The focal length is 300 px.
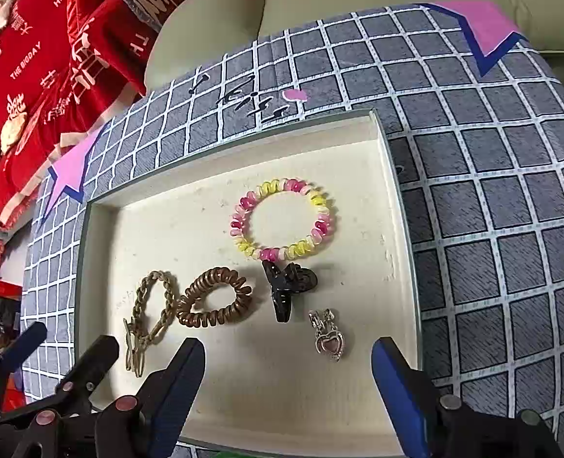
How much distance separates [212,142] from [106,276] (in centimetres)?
17.2

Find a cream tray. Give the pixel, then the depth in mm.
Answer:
(397,207), 163 mm

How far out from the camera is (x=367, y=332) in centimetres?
16.9

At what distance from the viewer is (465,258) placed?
0.163m

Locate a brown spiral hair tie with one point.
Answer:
(215, 304)

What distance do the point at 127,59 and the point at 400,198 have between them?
0.768m

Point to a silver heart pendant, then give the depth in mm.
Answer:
(329,341), 173 mm

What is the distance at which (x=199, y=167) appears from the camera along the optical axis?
23.9 cm

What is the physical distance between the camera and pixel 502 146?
0.568ft

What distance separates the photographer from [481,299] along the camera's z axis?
15.1 centimetres

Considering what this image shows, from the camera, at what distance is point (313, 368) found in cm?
17.3

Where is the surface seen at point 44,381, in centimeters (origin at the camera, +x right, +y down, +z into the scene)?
(-34.4, 20.2, 28.5)

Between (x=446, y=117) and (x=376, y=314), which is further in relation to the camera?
(x=446, y=117)

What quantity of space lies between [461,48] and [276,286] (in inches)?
10.76

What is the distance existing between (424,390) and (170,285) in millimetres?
204

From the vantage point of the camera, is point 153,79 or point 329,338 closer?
point 329,338

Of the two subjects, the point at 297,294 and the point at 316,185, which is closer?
the point at 297,294

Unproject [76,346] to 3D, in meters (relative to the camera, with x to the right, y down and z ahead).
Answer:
(-0.199, 0.105, 0.223)

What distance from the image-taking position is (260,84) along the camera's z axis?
0.888 feet

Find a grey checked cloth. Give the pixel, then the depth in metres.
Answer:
[515, 226], 0.156 metres

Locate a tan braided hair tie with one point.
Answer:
[151,314]

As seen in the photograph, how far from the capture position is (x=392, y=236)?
18.2 centimetres
